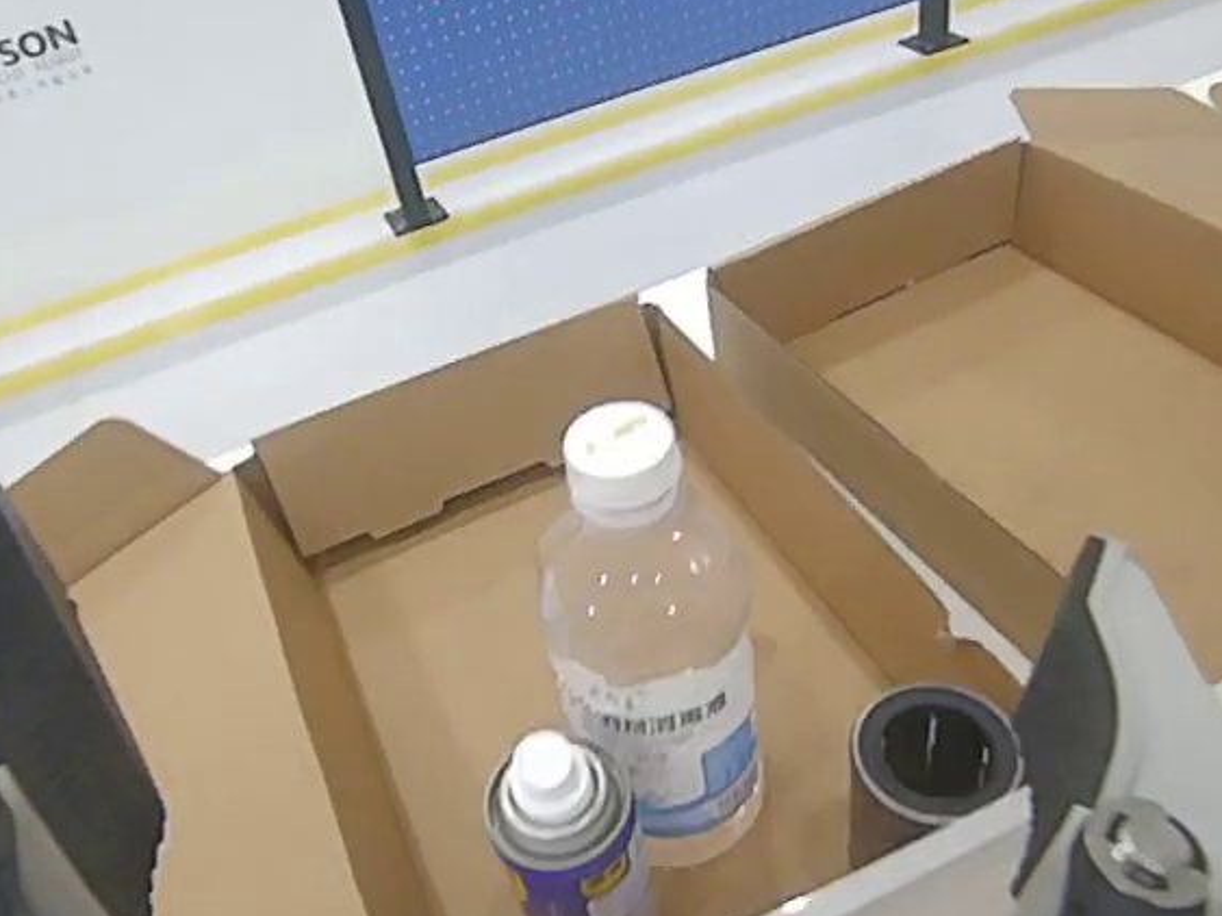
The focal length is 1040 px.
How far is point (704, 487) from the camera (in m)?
0.514
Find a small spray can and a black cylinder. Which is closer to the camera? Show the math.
Small spray can: pixel (576, 858), depth ≈ 29.0 cm
Black cylinder: pixel (930, 769), depth ≈ 33.2 cm
Depths: 29.0 < 33.2
Answer: small spray can
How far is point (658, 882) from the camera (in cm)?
37.6
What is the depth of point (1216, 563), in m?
0.431
